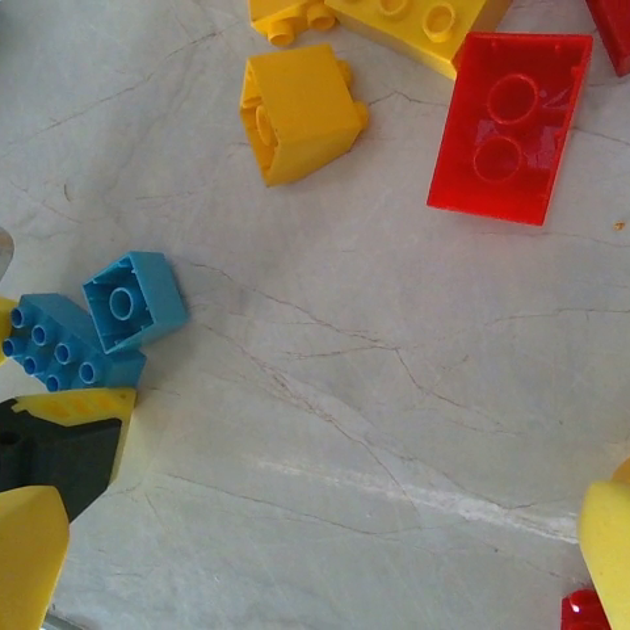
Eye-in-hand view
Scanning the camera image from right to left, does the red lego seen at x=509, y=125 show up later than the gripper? No.
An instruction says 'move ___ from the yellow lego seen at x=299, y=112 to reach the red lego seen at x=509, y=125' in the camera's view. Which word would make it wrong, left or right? Left.
